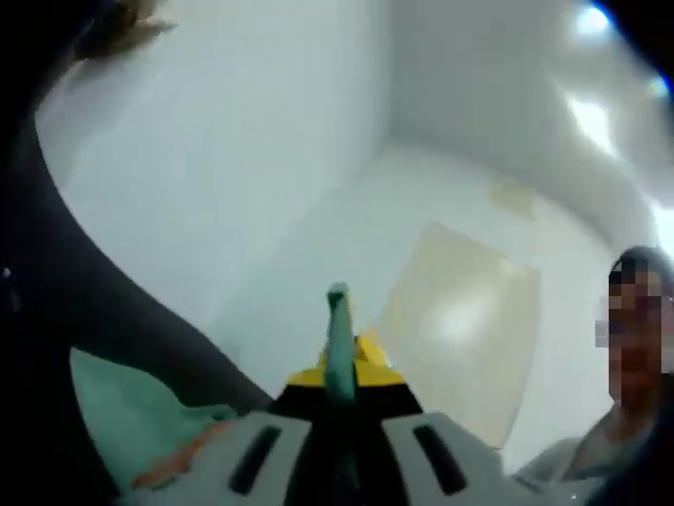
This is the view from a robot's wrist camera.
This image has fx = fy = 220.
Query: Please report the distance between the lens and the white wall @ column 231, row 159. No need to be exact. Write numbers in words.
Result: fifty-five centimetres
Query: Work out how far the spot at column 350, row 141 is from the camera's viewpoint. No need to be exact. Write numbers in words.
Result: one hundred six centimetres
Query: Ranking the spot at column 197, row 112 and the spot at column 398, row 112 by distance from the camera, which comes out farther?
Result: the spot at column 398, row 112
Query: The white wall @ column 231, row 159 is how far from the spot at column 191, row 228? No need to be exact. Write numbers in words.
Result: twenty-three centimetres
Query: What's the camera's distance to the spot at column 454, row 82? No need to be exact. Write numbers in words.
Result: ninety-four centimetres
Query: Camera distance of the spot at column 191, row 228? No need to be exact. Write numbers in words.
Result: fifty-two centimetres
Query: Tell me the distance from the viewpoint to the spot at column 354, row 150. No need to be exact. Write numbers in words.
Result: one hundred fourteen centimetres
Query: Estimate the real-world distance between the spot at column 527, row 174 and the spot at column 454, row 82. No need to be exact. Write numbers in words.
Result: seventy-nine centimetres
